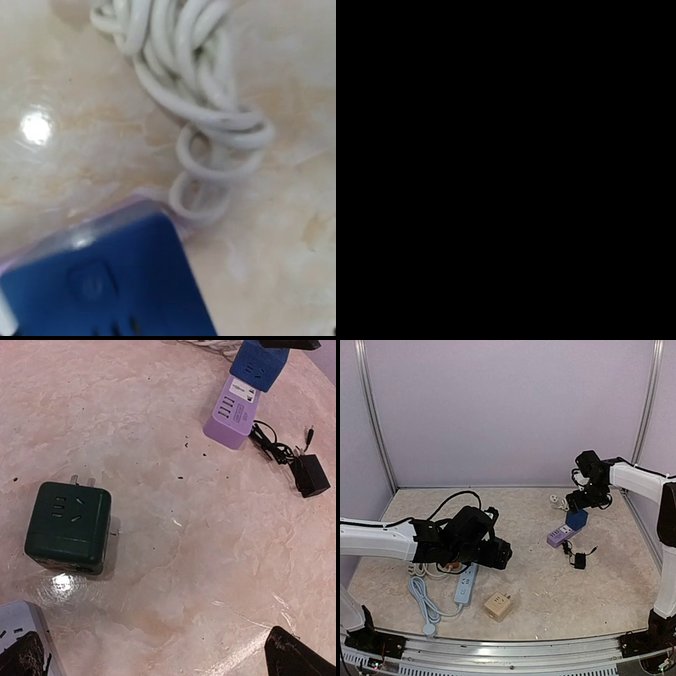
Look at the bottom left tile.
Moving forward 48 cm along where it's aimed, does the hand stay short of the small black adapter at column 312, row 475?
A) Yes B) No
B

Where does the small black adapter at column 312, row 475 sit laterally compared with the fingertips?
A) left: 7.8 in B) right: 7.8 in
B

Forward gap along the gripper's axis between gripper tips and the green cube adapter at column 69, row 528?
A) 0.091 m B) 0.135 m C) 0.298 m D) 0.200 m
A

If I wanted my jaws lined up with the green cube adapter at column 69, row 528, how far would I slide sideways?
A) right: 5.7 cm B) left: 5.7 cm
B

